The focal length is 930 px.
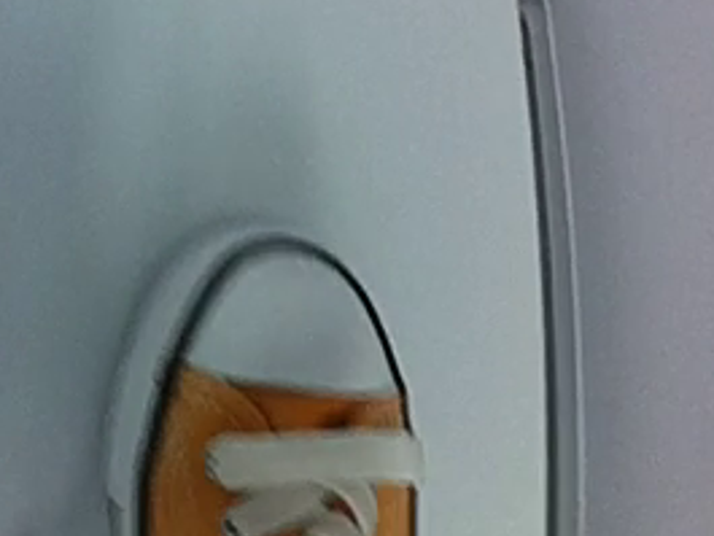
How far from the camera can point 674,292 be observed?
328mm

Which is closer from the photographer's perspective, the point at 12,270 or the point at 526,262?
the point at 12,270

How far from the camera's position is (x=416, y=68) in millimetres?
356

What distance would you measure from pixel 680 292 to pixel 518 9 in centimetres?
14.7

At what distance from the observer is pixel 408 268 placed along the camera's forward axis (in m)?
0.326

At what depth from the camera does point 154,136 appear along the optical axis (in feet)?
0.979

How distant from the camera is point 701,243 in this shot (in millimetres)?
320

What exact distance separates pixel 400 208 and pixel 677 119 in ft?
0.370

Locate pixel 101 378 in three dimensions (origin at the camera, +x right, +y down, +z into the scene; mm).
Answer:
(-75, 33, 267)

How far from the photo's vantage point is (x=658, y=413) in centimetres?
32.5

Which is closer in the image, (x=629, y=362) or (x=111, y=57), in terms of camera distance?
(x=111, y=57)

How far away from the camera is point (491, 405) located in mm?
326

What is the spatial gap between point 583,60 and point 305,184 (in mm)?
146

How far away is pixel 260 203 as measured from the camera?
0.308m

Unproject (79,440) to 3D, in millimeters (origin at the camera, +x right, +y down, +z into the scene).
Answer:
(-80, 51, 259)

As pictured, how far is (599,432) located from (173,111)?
200 millimetres

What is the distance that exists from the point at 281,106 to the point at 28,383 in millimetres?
132

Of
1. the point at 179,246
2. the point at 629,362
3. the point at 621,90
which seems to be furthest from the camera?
the point at 621,90

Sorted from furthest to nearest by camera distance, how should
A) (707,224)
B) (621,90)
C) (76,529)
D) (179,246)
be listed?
(621,90) > (707,224) > (179,246) > (76,529)

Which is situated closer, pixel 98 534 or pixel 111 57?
pixel 98 534

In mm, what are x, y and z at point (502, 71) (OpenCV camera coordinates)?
(61, -80, 376)

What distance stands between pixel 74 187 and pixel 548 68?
0.215m

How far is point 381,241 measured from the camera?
325 mm
